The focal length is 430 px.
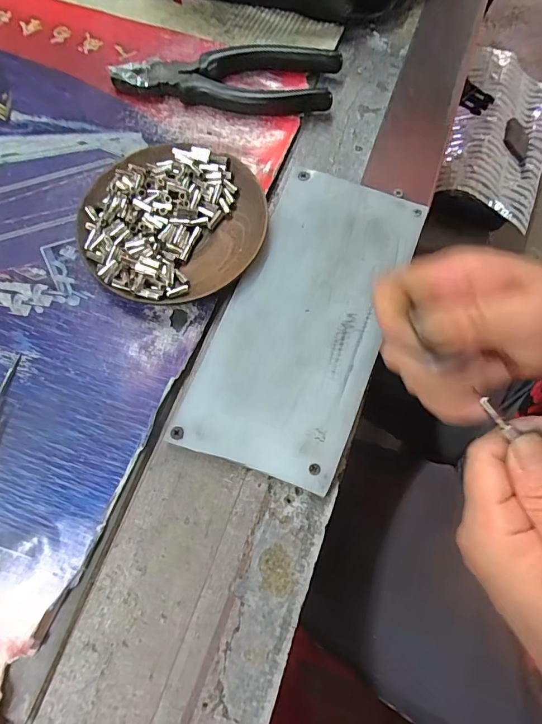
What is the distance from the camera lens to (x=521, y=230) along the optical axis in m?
0.989

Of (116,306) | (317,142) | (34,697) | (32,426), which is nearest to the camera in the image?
(34,697)

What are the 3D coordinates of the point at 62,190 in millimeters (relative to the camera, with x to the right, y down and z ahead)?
(-144, -118, 299)

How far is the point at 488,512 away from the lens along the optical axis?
0.193m

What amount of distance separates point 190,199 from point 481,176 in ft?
2.911

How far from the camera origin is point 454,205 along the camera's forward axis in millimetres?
958

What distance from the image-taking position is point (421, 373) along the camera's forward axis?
217 mm

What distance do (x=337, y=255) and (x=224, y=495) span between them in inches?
6.33

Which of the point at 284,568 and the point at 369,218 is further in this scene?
the point at 369,218

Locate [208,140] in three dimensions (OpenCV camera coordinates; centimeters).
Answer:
(-4.5, -15.9, 31.2)

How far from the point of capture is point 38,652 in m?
0.210

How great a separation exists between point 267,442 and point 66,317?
147mm

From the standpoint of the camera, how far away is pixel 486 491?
197mm

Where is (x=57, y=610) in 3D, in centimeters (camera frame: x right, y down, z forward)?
(-10.5, 12.2, 21.3)

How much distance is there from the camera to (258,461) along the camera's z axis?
235 mm

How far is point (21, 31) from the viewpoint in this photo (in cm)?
34.7

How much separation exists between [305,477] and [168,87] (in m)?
0.292

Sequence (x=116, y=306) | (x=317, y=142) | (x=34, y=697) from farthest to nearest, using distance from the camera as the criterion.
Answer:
(x=317, y=142) → (x=116, y=306) → (x=34, y=697)

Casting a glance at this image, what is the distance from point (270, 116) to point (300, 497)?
26.6 cm

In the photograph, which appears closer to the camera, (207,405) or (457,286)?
(457,286)

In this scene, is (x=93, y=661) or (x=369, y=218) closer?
(x=93, y=661)

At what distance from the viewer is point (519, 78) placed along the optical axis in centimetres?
104.0

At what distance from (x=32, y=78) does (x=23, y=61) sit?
2.1 cm
